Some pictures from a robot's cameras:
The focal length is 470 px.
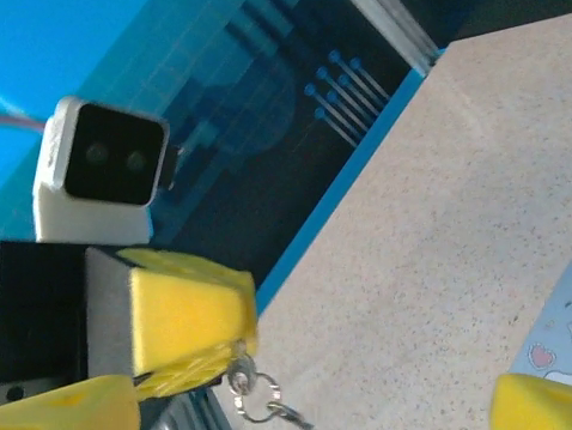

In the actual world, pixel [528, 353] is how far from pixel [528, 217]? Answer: 20.0 cm
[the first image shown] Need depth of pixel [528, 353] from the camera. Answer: 29.9 cm
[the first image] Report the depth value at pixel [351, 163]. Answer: 84.6 cm
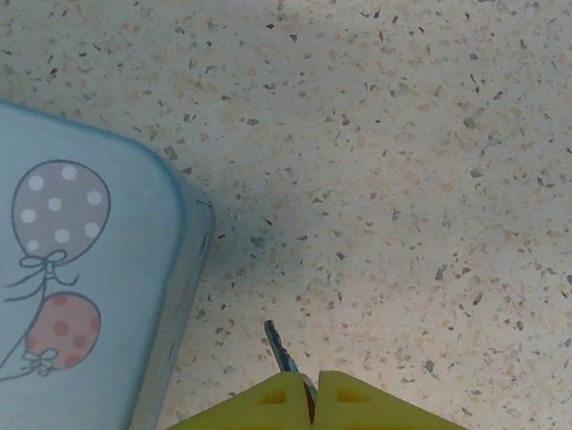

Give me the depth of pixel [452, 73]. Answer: 15.8 cm
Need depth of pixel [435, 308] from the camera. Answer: 15.7 cm
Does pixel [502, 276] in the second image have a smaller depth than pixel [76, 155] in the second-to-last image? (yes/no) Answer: yes
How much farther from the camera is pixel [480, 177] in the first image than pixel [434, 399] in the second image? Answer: 38.8 cm
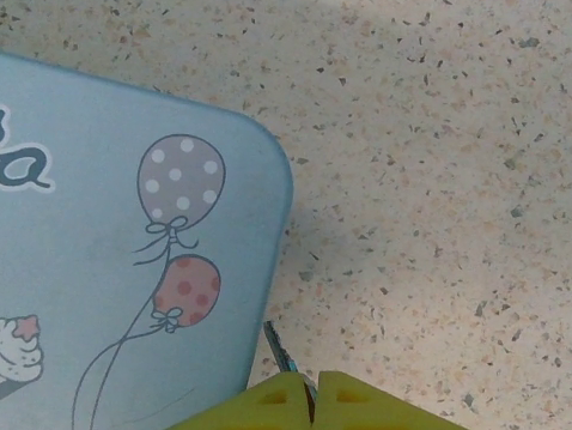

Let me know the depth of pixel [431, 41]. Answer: 16.4 cm
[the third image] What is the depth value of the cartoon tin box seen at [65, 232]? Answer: 8.5 cm
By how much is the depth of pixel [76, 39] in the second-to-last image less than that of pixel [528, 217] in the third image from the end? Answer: 30.5 cm
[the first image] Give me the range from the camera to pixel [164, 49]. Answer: 71.3 cm
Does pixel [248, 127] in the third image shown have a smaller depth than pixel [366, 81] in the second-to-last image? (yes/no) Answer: yes
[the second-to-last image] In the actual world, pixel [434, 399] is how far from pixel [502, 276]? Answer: 4.8 cm
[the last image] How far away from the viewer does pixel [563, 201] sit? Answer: 16.3 cm
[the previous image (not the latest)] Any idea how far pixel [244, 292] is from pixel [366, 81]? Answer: 8.1 cm
